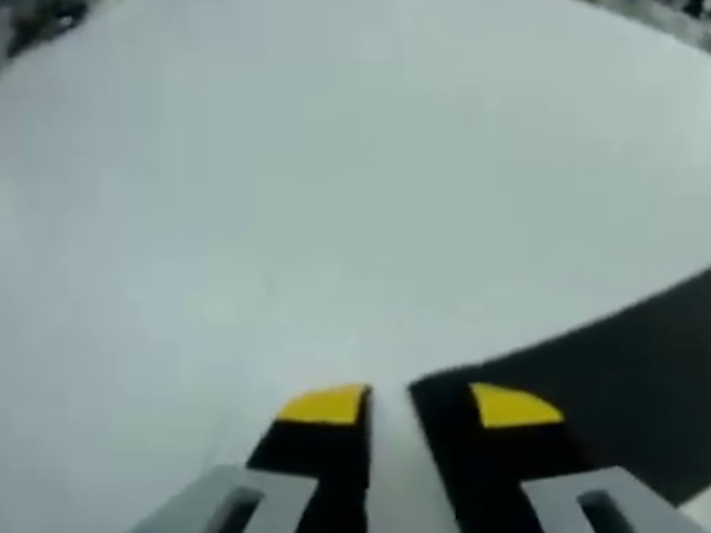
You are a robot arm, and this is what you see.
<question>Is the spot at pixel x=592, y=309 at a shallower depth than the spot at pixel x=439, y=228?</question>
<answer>yes</answer>
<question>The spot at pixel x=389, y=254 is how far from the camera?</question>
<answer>About 16 cm.</answer>
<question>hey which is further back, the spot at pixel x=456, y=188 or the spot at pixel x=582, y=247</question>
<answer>I think the spot at pixel x=456, y=188.</answer>
